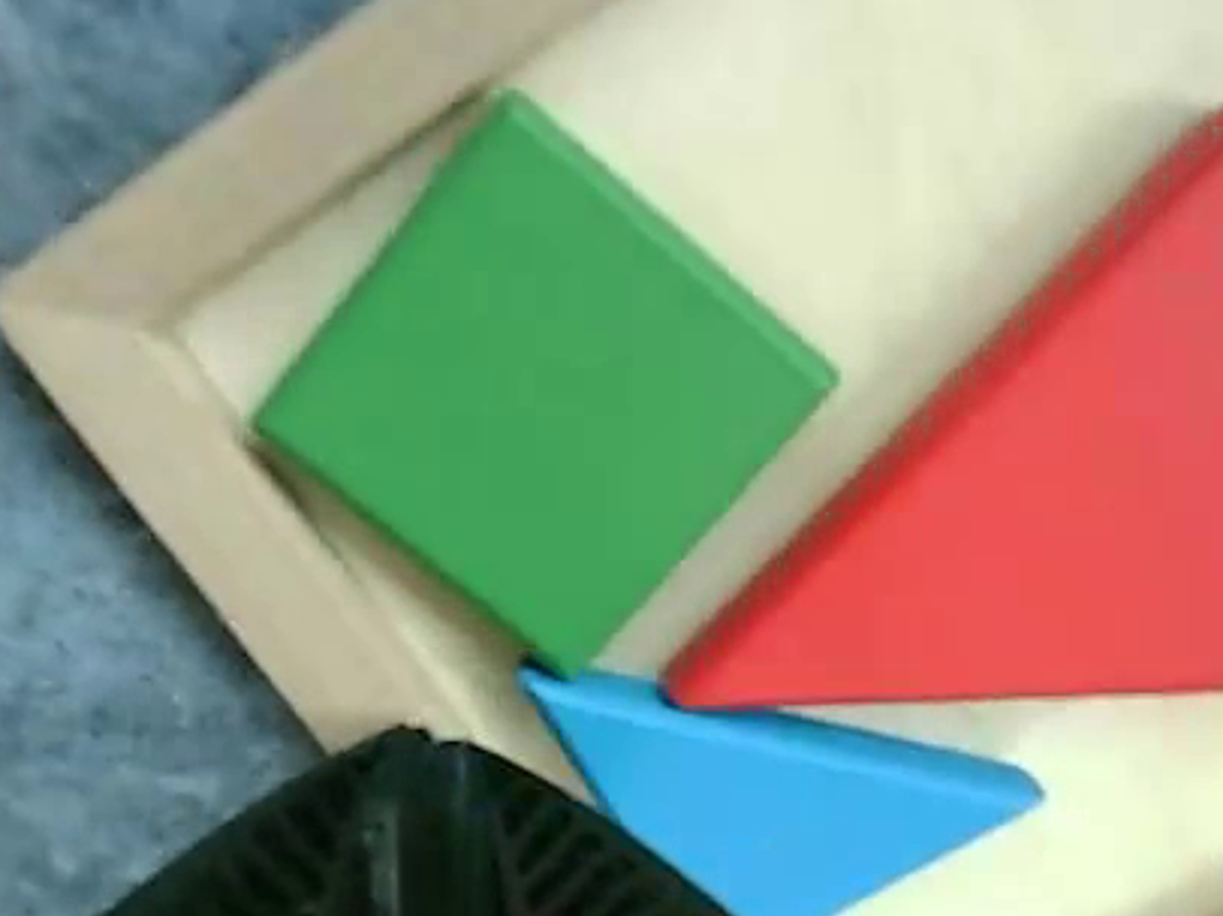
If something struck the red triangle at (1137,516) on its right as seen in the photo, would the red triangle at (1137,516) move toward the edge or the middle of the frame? the middle
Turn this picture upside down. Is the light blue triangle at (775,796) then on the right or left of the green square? left
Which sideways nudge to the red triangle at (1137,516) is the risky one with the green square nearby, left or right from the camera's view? left
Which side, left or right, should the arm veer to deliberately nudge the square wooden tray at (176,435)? left
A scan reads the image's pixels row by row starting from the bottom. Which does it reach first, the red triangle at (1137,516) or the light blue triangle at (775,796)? the light blue triangle
